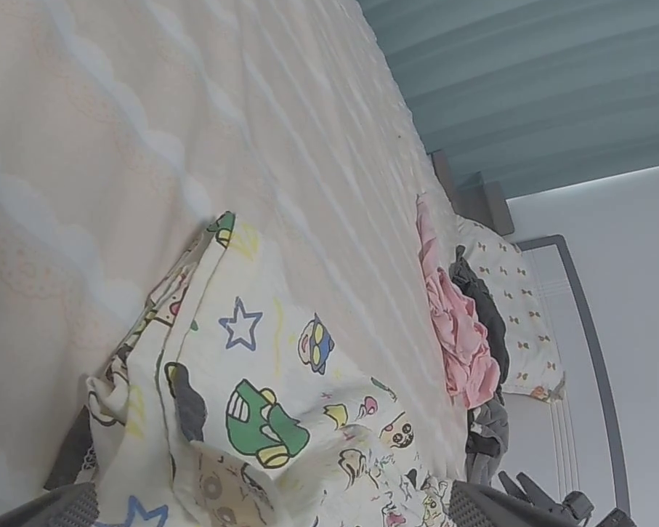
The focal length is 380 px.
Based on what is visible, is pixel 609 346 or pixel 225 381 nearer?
pixel 225 381

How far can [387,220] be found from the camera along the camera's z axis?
1.809ft

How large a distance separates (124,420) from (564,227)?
6.256ft

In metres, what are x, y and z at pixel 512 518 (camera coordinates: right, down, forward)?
(0.041, 0.052, 0.066)

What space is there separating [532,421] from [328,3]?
130.4 cm

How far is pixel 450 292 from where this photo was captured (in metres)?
0.75

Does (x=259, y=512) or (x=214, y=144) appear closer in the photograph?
(x=259, y=512)

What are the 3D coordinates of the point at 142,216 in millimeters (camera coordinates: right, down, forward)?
(-81, -22, 153)

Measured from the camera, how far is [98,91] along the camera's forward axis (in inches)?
5.64

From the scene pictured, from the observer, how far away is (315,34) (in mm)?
484

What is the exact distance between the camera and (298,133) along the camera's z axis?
33.6 centimetres

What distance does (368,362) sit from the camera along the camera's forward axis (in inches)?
13.96

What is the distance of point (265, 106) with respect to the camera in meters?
0.29

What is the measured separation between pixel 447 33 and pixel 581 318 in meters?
1.15

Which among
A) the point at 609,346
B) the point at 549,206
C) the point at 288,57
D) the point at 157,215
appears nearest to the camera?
the point at 157,215

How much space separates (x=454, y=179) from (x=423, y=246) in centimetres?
126.7

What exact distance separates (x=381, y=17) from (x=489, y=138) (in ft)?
2.33

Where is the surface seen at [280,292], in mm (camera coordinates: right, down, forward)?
(-25, 15, 192)

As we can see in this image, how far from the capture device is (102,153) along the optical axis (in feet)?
0.46

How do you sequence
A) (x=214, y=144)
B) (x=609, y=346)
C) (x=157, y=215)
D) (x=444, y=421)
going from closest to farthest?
1. (x=157, y=215)
2. (x=214, y=144)
3. (x=444, y=421)
4. (x=609, y=346)

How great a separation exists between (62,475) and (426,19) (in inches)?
60.91

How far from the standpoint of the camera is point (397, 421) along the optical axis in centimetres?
35.1

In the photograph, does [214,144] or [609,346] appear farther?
[609,346]
